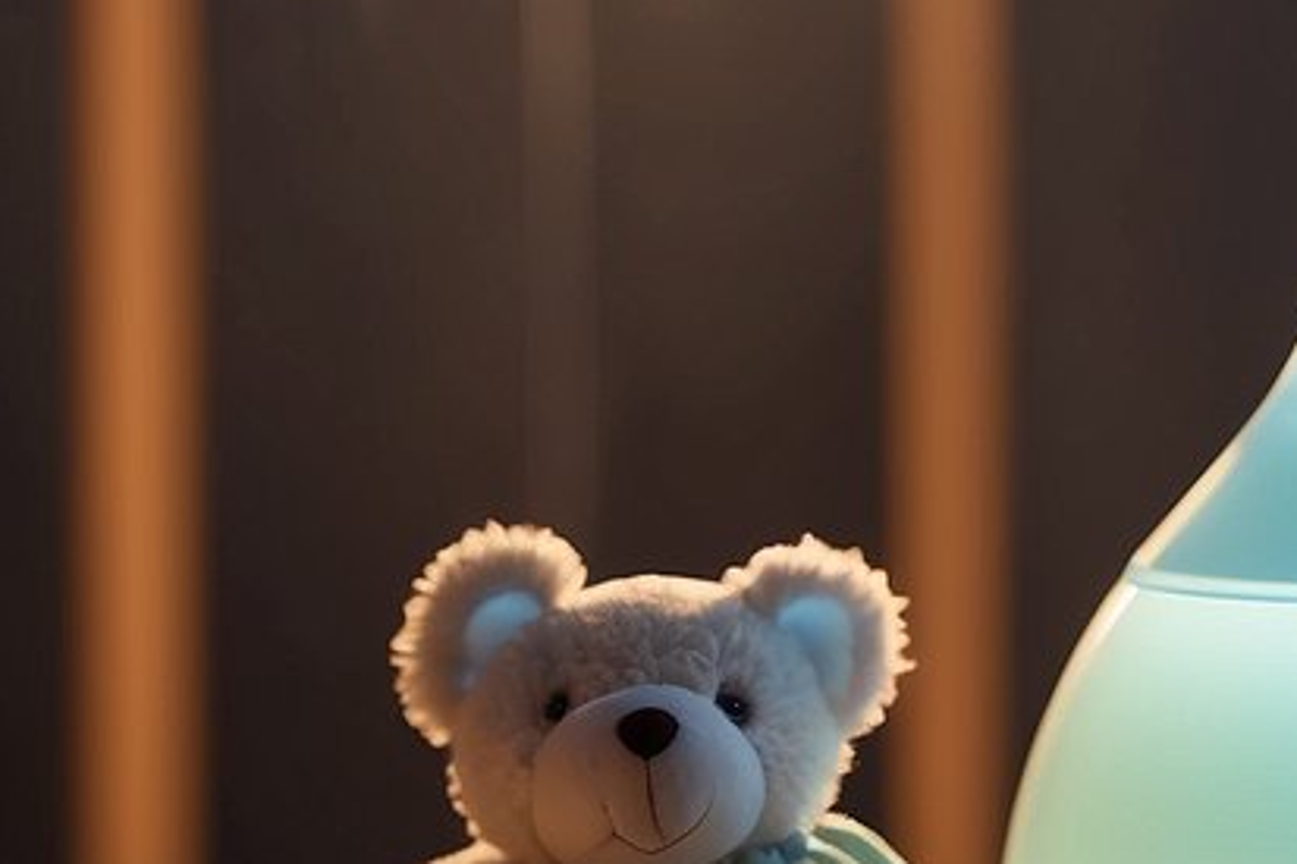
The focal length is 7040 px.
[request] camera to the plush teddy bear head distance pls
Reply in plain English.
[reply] Estimated at 1.47 m.
